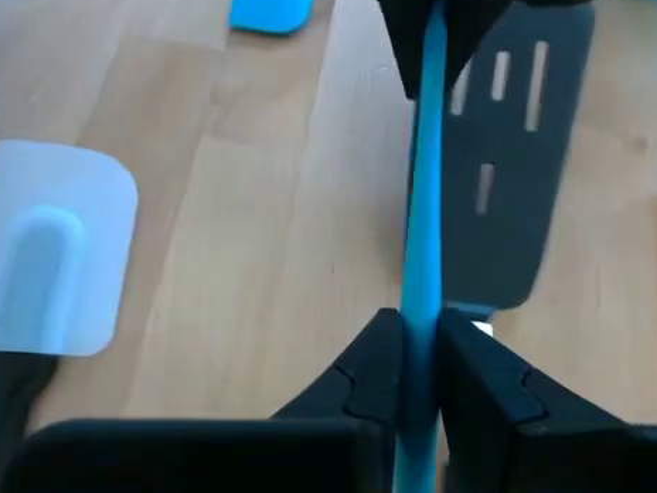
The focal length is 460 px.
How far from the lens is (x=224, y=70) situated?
0.23m

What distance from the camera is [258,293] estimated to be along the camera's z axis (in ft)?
0.65

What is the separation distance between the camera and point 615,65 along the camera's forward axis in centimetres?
26.4

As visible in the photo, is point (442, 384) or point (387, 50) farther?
point (387, 50)

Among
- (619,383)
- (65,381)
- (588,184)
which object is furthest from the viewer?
(588,184)

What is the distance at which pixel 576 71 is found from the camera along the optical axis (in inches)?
8.11

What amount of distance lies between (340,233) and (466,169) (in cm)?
6.4

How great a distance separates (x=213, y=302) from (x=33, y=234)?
0.246 feet

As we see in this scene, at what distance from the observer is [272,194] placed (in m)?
0.21

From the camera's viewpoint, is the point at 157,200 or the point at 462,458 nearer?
the point at 462,458

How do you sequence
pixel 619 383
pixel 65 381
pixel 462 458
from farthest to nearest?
1. pixel 619 383
2. pixel 65 381
3. pixel 462 458

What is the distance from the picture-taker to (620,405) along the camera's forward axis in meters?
0.20

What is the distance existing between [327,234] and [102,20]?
151mm

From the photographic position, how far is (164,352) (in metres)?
0.19

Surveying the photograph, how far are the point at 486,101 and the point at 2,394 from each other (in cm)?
22.3

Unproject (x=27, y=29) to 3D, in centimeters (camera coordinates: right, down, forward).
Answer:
(-13.8, -10.0, 22.5)

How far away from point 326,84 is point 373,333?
0.581 feet

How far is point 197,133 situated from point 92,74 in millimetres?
55

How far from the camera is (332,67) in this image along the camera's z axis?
0.24m

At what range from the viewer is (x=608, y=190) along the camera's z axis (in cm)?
23.5

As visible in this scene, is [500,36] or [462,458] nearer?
[462,458]

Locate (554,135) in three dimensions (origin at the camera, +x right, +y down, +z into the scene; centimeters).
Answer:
(10.5, -5.2, 20.4)

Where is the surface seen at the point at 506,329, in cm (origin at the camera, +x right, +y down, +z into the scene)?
(8.2, 3.8, 20.4)
